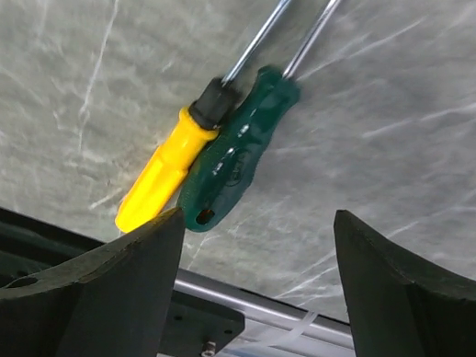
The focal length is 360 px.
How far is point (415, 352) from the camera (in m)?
0.064
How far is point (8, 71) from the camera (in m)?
0.147
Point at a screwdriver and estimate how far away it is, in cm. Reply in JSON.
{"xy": [221, 175], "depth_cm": 15.8}
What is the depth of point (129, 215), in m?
0.177
